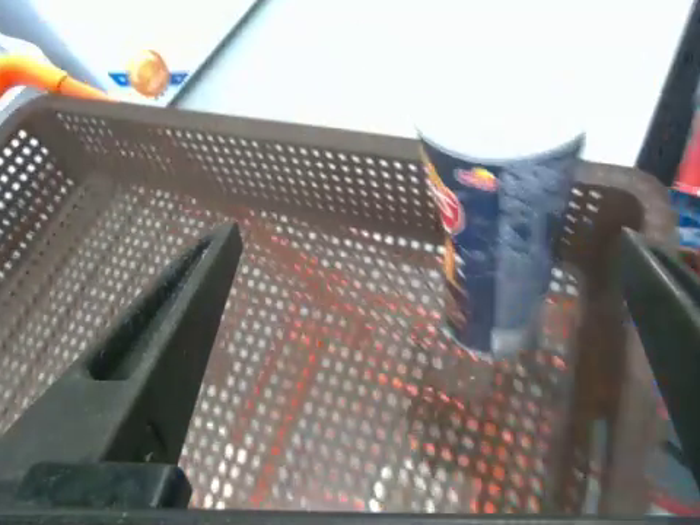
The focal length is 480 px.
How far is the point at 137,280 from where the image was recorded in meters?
0.45

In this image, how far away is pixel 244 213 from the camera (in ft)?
1.50

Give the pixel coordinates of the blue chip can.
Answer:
(505, 234)

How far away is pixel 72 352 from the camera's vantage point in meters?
0.43

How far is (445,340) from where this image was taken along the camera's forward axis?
0.36 m
